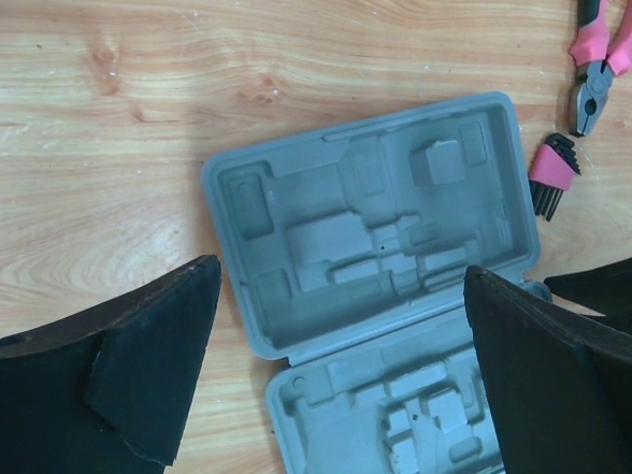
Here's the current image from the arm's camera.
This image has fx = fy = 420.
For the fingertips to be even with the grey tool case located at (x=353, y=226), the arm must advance 8.4 centimetres.
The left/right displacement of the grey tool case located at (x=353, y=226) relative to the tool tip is 0.6 centimetres to the right.
